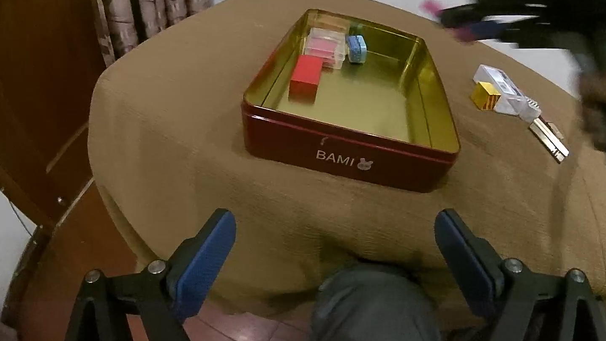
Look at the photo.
[request] If the picture were mirrored vertically, on which side of the red block @ (305, 77) would the yellow cube @ (486, 96) show up, left or right? Answer in JSON.
[reply] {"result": "right"}
[request] In image pixel coordinates, with x growing rightward, does the yellow cube @ (486, 96) have a larger x value than the red block @ (305, 77)? Answer in JSON.
[reply] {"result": "yes"}
